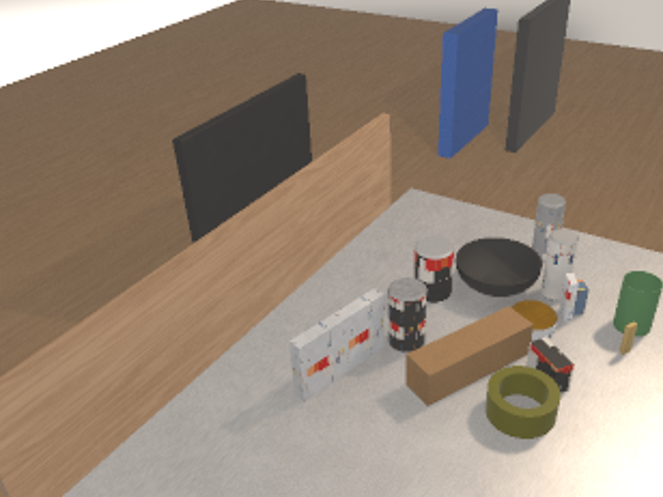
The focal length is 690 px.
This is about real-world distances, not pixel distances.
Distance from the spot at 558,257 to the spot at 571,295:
7.7 cm
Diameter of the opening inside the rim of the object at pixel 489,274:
15.7 cm
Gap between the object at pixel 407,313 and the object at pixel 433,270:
8.6 cm
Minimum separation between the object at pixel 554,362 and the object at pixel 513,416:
1.1 cm
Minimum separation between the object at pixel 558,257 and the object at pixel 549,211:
8.2 cm
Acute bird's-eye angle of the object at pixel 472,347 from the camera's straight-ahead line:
61°
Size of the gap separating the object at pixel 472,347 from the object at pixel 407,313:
5.3 cm
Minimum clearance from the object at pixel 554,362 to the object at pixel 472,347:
2.1 cm
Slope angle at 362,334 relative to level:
90°
